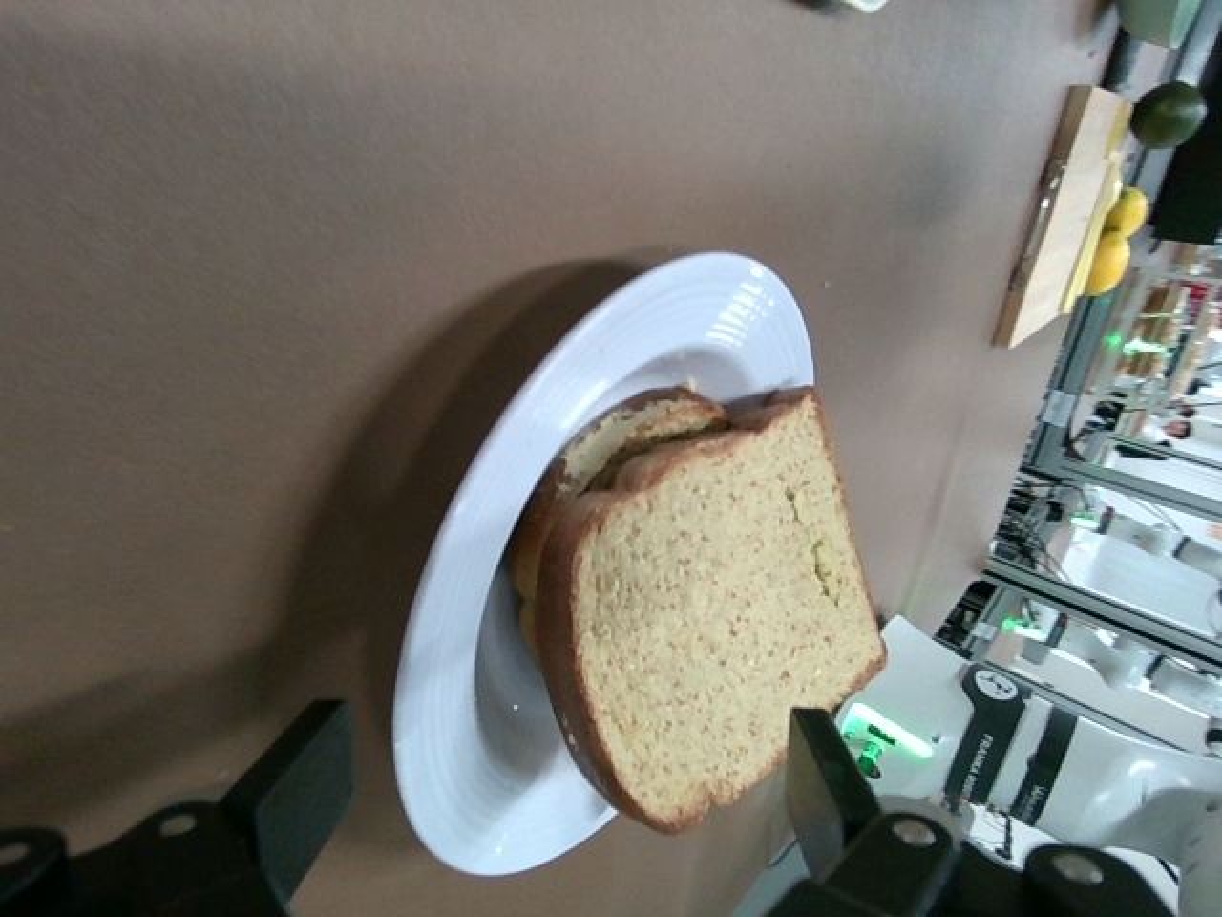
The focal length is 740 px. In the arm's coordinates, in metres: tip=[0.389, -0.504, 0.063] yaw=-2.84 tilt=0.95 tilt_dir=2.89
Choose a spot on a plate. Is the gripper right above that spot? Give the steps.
Plate: pixel (499, 801)
Going straight down, the gripper lands at: (443, 657)
Offset right in the picture ≈ 0.010 m
Offset up in the picture ≈ -0.069 m
Picture right, in the arm's axes = (cos(yaw), sin(yaw)) = (cos(-2.84), sin(-2.84)) = (-0.955, -0.297)
Picture up, in the arm's axes = (-sin(yaw), cos(yaw)) = (0.297, -0.955)
Move = offset right × picture right + offset up × picture up = 0.010 × (-0.955, -0.297) + (-0.069) × (0.297, -0.955) = (-0.030, 0.063) m
Target = tip + move = (0.389, -0.504) + (-0.030, 0.063) = (0.359, -0.441) m
Distance to move = √((-0.030)² + 0.063²) = 0.070 m
Lined up (within 0.02 m)? 0.070 ≥ 0.02, so no
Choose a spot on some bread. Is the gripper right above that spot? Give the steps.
Bread: pixel (707, 610)
Going straight down, the gripper lands at: (443, 657)
Offset right in the picture ≈ 0.077 m
Offset up in the picture ≈ -0.021 m (as if seen from straight overhead; perspective puts the point's pixel above the landing spot)
Picture right, in the arm's axes = (cos(yaw), sin(yaw)) = (cos(-2.84), sin(-2.84)) = (-0.955, -0.297)
Picture up, in the arm's axes = (-sin(yaw), cos(yaw)) = (0.297, -0.955)
Move = offset right × picture right + offset up × picture up = 0.077 × (-0.955, -0.297) + (-0.021) × (0.297, -0.955) = (-0.080, -0.003) m
Target = tip + move = (0.389, -0.504) + (-0.080, -0.003) = (0.309, -0.507) m
Distance to move = √((-0.080)² + (-0.003)²) = 0.080 m
Lined up (within 0.02 m)? 0.080 ≥ 0.02, so no
